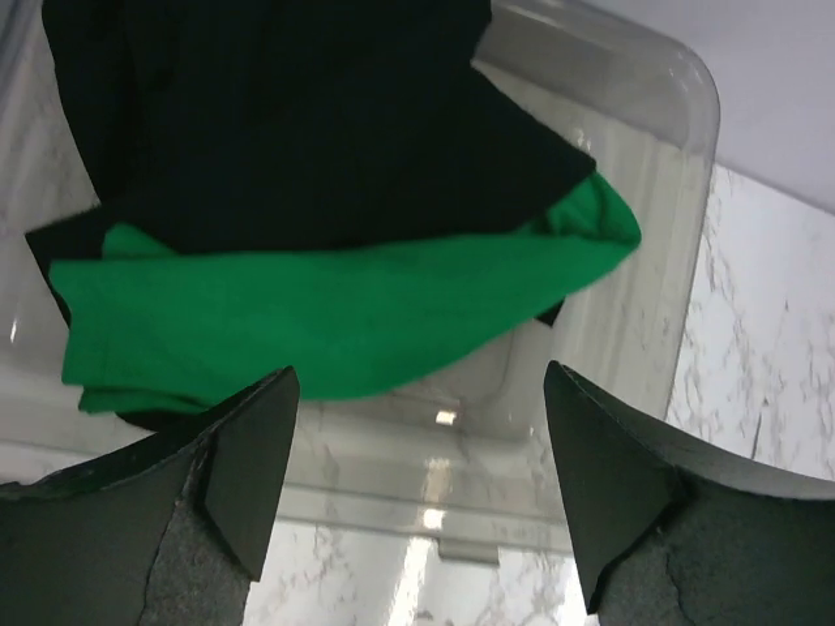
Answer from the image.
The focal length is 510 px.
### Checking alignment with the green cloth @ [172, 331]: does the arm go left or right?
Left

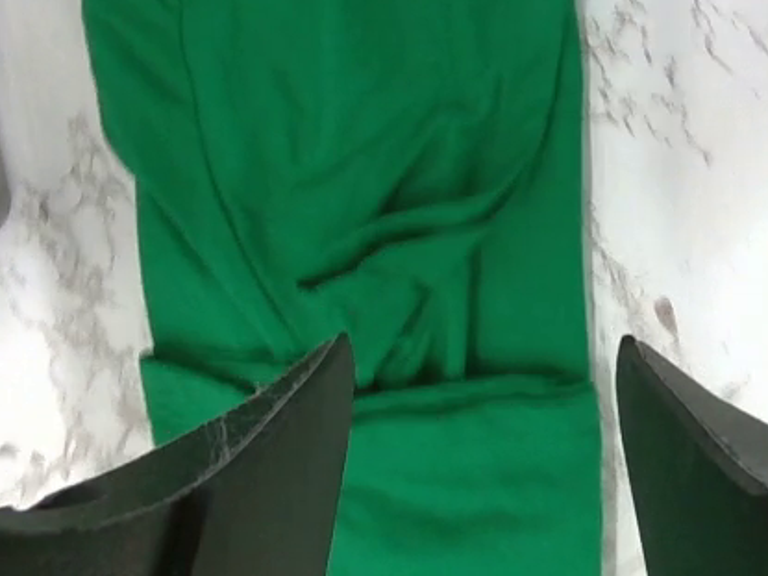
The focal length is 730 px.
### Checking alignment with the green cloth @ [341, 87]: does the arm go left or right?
Left

